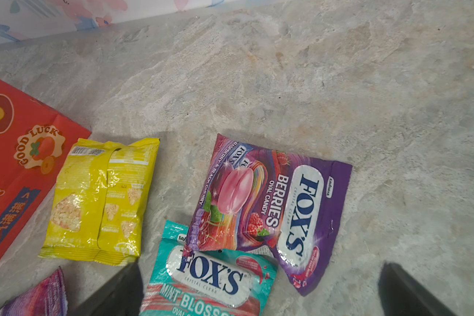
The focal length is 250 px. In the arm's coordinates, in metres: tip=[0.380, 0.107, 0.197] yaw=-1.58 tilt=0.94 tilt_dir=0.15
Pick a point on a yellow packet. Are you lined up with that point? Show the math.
Yellow packet: pixel (132, 160)
Going straight down, the gripper lands at: (294, 269)
Gap right in the image ≈ -0.195 m
Gap up in the image ≈ 0.115 m
Image right, in the arm's axes = (cos(yaw), sin(yaw)) = (cos(-1.58), sin(-1.58)) = (-0.009, -1.000)
Image up, in the arm's axes = (-sin(yaw), cos(yaw)) = (1.000, -0.009)
Move = gap right × image right + gap up × image up = -0.195 × (-0.009, -1.000) + 0.115 × (1.000, -0.009) = (0.117, 0.194) m
New position = tip + move = (0.380, 0.107) + (0.117, 0.194) = (0.497, 0.301) m
Length of the move = √(0.117² + 0.194²) = 0.227 m
Lined up (within 0.02 m)? 0.227 ≥ 0.02, so no
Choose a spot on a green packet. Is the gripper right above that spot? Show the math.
Green packet: pixel (208, 290)
Going straight down, the gripper lands at: (294, 269)
Gap right in the image ≈ -0.084 m
Gap up in the image ≈ -0.017 m
Image right, in the arm's axes = (cos(yaw), sin(yaw)) = (cos(-1.58), sin(-1.58)) = (-0.009, -1.000)
Image up, in the arm's axes = (-sin(yaw), cos(yaw)) = (1.000, -0.009)
Move = gap right × image right + gap up × image up = -0.084 × (-0.009, -1.000) + (-0.017) × (1.000, -0.009) = (-0.016, 0.084) m
New position = tip + move = (0.380, 0.107) + (-0.016, 0.084) = (0.364, 0.191) m
Length of the move = √((-0.016)² + 0.084²) = 0.086 m
Lined up (within 0.02 m)? 0.086 ≥ 0.02, so no
